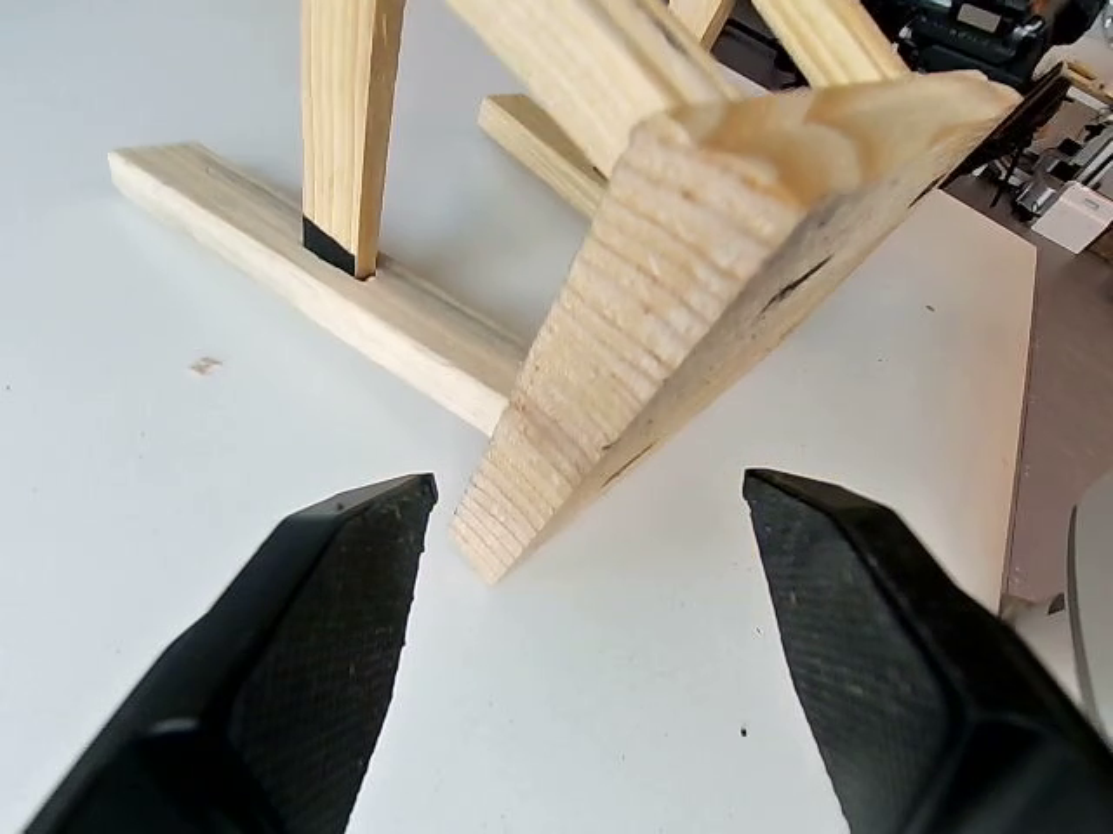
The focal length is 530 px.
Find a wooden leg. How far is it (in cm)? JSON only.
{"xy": [350, 35], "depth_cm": 15.1}
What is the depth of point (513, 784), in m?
0.138
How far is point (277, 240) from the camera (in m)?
0.205
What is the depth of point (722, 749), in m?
0.156
